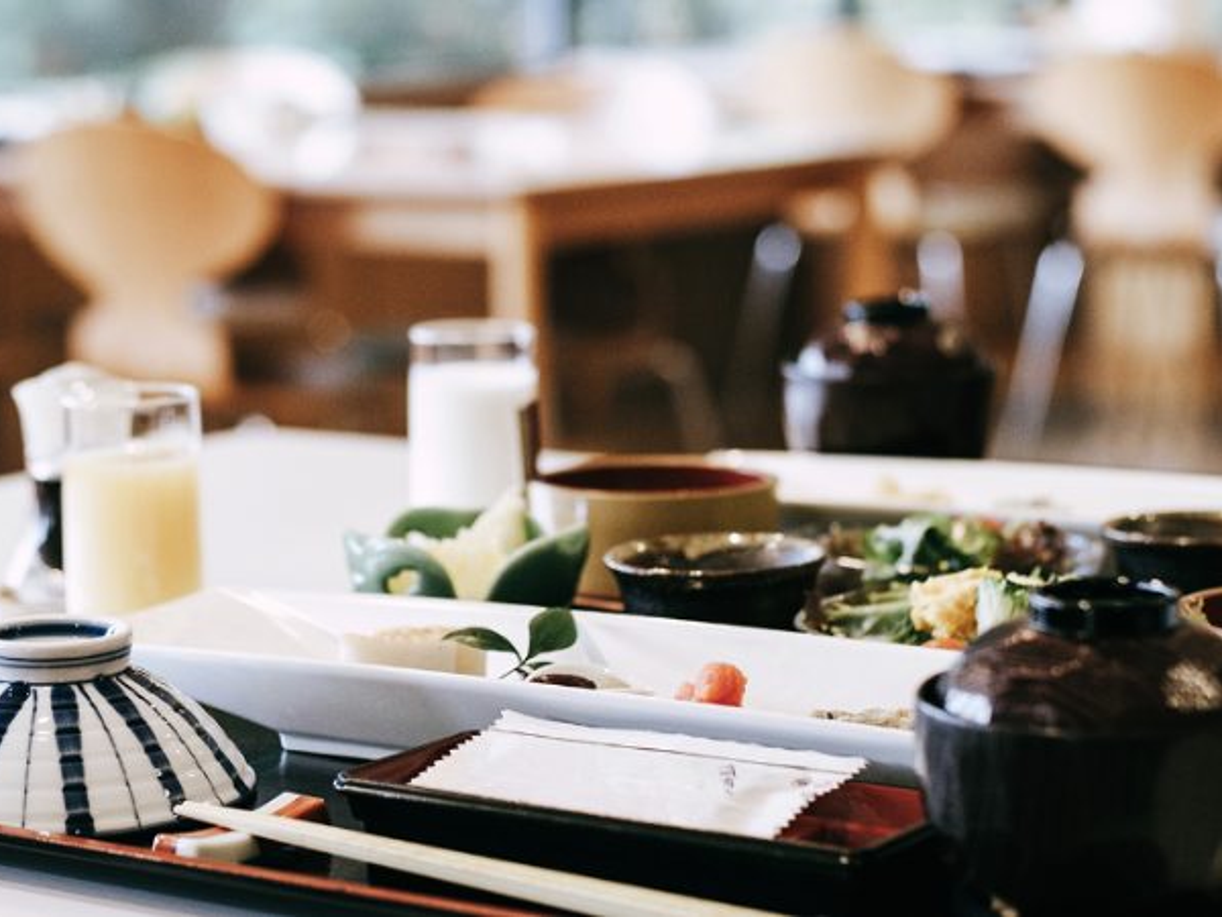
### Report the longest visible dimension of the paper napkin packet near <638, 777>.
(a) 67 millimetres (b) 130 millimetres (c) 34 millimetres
(b)

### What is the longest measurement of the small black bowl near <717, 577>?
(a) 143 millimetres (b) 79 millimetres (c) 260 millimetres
(b)

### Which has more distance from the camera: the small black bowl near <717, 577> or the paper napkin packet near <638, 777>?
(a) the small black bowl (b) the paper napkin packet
(a)

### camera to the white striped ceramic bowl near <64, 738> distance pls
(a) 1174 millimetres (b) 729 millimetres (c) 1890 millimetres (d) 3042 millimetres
(a)

